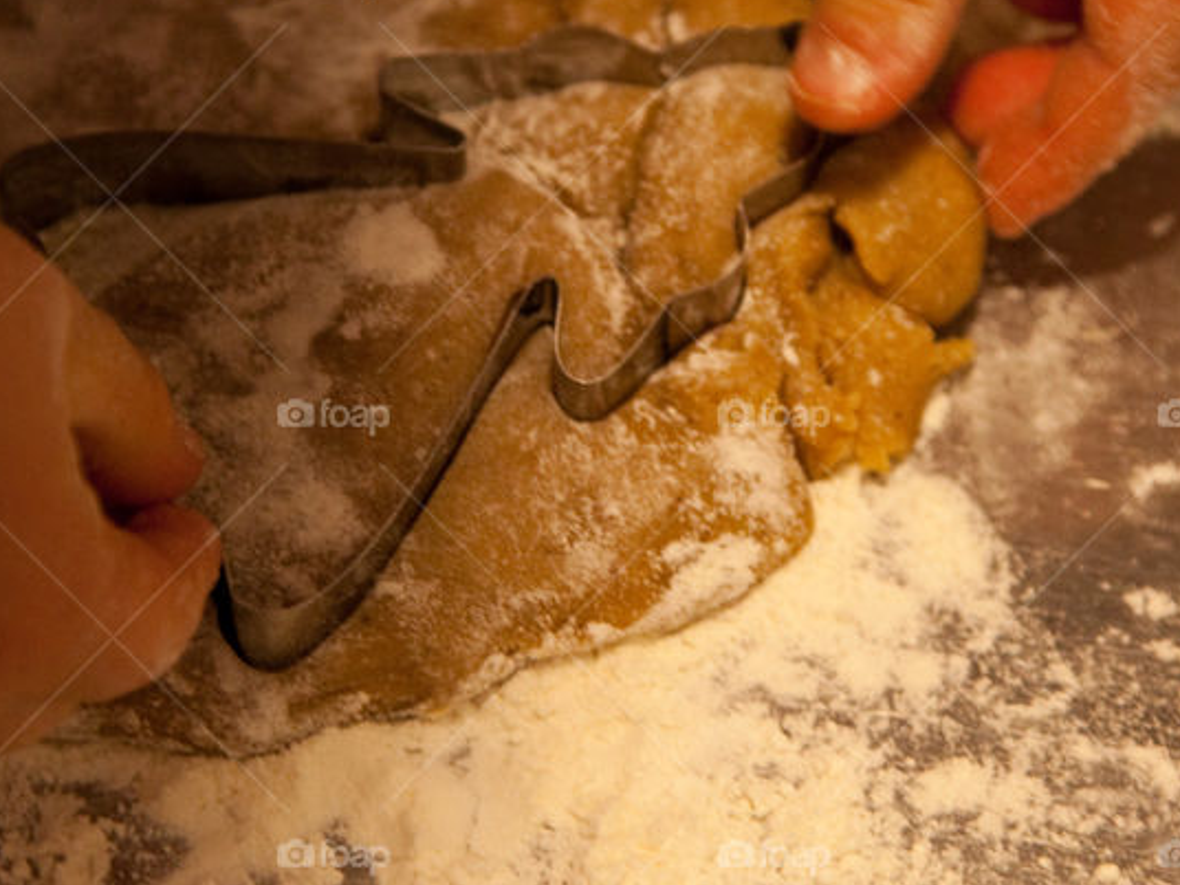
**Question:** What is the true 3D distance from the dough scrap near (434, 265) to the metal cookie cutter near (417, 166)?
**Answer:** 1.3 cm

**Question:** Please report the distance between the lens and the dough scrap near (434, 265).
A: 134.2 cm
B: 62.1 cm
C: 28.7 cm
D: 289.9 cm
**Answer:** C

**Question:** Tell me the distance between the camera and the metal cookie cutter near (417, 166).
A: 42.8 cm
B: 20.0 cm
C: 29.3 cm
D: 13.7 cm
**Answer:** C

